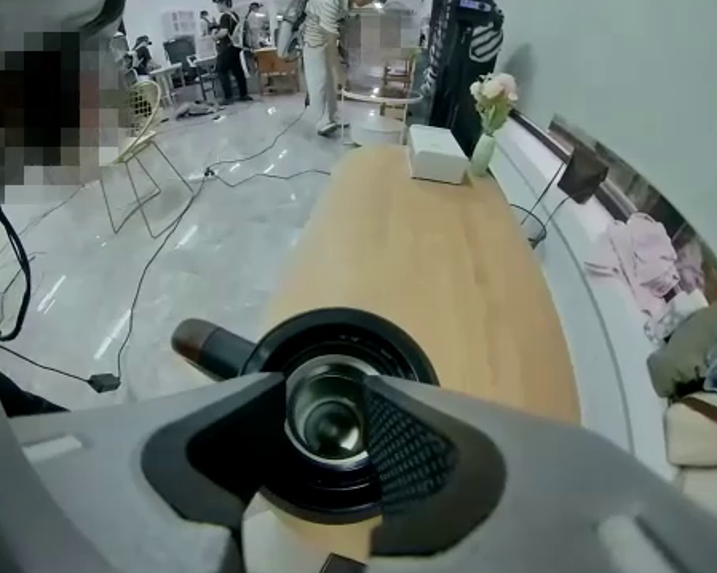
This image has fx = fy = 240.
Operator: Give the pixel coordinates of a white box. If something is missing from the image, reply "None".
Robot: (435, 152)
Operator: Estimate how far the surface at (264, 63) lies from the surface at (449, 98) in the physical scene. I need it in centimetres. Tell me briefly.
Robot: The surface at (449, 98) and the surface at (264, 63) sit about 323.9 cm from each other.
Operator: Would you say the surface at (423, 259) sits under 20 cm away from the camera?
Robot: no
